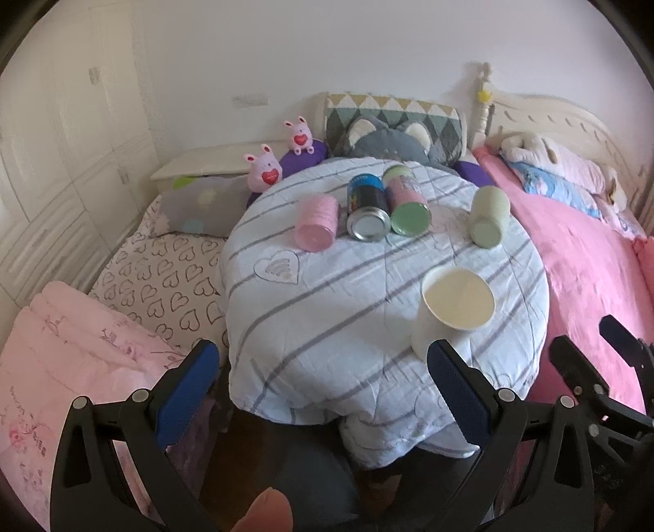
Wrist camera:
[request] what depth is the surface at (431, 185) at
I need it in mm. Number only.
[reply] 494
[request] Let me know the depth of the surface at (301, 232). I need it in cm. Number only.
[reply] 33.7
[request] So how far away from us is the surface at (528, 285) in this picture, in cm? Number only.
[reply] 29.2
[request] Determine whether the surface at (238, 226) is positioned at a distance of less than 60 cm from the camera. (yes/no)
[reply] yes
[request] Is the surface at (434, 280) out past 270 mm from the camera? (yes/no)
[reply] no
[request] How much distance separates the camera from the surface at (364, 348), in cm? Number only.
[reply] 25.6
